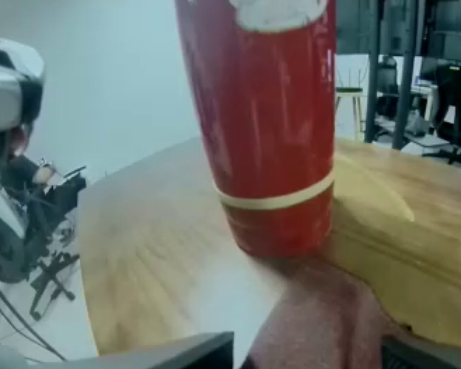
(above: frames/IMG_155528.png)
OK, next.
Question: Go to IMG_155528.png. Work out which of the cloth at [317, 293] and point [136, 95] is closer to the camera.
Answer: cloth at [317, 293]

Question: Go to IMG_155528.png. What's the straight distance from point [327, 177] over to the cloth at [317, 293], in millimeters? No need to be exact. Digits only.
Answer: 105

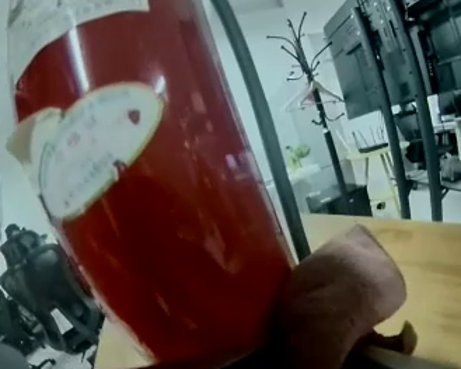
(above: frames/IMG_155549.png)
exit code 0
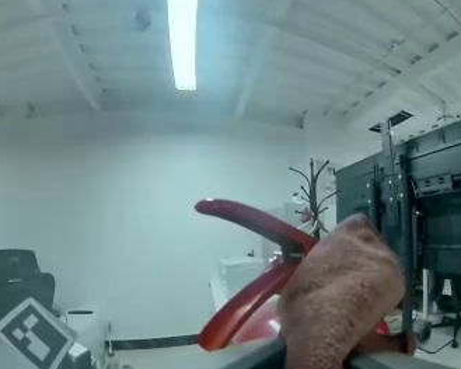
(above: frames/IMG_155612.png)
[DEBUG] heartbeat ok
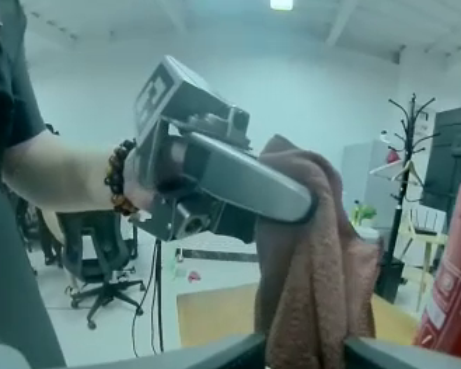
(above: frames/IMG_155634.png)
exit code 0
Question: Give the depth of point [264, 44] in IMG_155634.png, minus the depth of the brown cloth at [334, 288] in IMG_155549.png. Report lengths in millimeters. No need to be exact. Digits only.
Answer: 2273

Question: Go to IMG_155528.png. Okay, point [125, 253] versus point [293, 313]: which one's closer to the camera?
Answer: point [293, 313]

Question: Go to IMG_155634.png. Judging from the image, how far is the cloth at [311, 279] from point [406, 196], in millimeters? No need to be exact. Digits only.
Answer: 1443

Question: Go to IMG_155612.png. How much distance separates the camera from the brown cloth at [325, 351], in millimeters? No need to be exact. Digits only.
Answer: 57

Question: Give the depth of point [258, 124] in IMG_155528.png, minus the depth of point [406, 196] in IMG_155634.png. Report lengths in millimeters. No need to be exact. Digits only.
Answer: -908

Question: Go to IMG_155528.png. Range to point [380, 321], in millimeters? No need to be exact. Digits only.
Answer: 86

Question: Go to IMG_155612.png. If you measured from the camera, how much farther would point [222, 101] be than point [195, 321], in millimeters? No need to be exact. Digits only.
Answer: 576

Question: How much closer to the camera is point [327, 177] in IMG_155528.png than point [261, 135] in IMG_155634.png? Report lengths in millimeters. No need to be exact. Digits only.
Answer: 2207

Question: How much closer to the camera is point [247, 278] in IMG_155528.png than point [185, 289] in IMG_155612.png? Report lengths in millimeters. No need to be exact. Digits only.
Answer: 2044

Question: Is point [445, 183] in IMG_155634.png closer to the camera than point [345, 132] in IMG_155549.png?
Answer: yes

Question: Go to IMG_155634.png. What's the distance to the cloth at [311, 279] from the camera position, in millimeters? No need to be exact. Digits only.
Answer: 98

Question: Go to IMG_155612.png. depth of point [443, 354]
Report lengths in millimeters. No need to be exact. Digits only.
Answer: 797

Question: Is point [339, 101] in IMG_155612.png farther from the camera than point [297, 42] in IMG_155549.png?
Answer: yes

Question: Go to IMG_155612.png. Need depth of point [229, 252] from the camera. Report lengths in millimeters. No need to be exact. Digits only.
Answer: 2371

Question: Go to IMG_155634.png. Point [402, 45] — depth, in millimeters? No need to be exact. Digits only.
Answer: 1868

